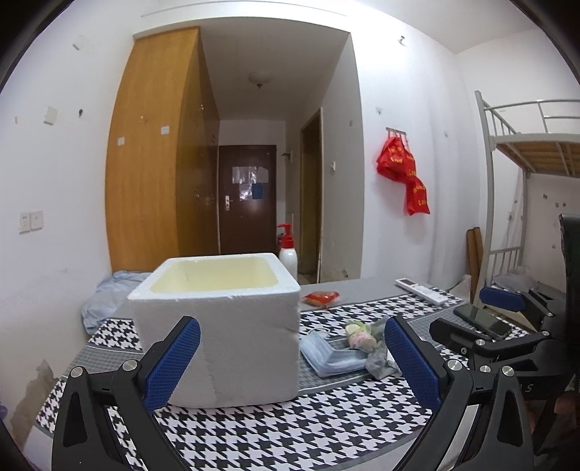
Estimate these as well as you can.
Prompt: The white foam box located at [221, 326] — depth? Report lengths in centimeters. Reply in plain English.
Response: Seen from the camera, the white foam box located at [221, 326] lies at a depth of 20.2 centimetres.

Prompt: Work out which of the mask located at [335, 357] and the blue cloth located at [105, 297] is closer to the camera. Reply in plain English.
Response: In the comparison between the mask located at [335, 357] and the blue cloth located at [105, 297], the closer to the camera is the mask.

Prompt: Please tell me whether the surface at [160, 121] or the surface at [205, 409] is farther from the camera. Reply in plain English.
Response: Between the surface at [205, 409] and the surface at [160, 121], the one that lies farther from the camera is the surface at [160, 121].

